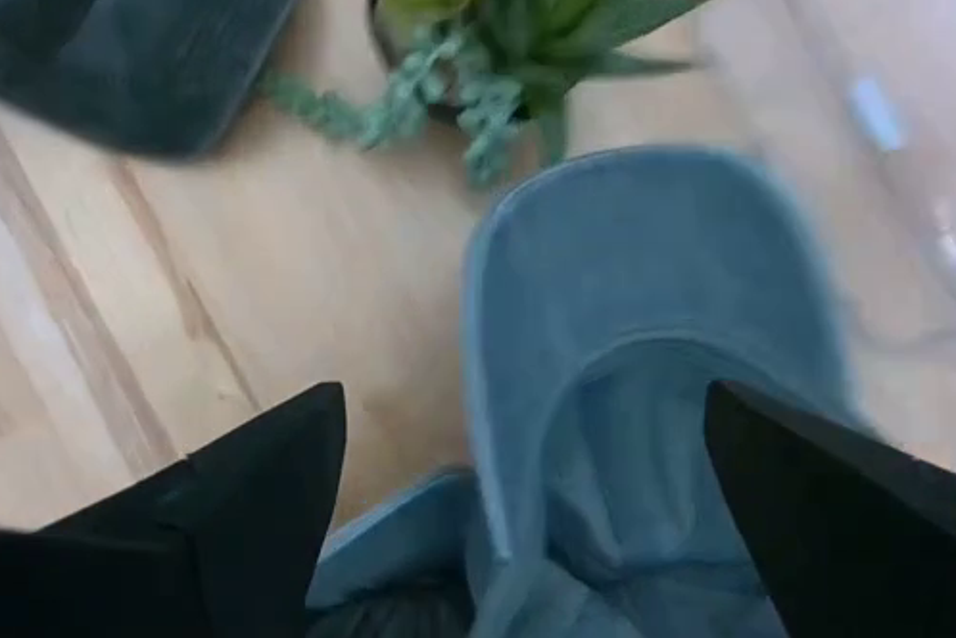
To slide the hat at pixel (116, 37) away from the centre of the photo, which side of it should I push, left or right?

right

Which way should the hat slide to reach the nearer side edge of the photo, left or right?

left

